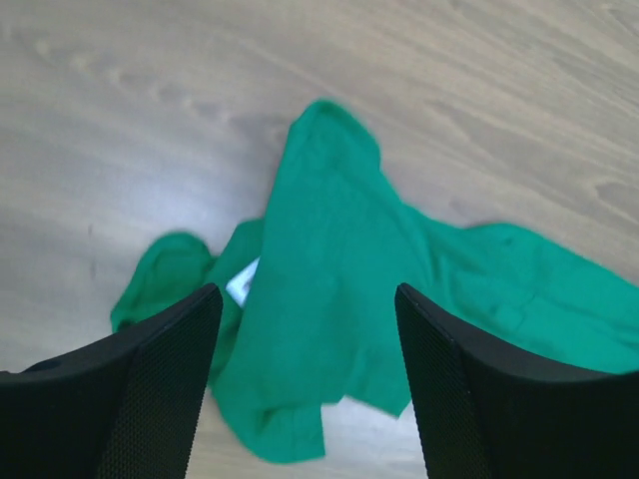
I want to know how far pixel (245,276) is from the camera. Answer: 269 mm.
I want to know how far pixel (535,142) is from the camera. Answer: 348 mm.
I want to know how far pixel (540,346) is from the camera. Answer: 328 mm.
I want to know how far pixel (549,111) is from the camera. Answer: 352 mm.
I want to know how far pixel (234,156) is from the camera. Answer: 282 mm.
